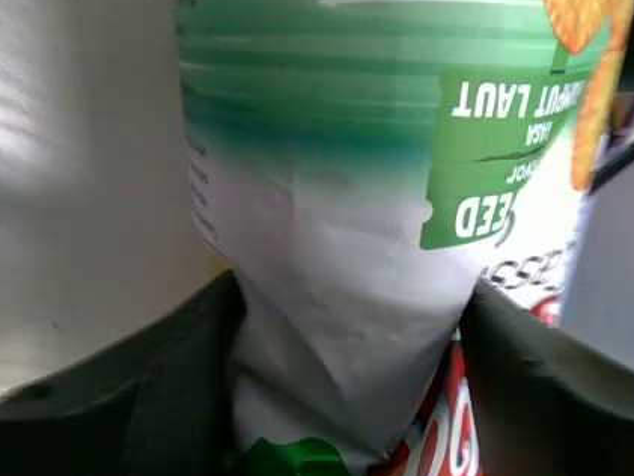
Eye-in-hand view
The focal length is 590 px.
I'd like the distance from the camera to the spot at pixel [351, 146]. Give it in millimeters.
94

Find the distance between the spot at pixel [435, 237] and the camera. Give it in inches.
4.0

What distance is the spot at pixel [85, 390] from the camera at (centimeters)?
7.8

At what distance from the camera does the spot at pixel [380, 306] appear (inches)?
4.2

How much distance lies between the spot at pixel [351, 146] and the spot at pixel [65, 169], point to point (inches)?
3.5

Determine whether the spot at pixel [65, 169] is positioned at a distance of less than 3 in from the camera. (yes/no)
no

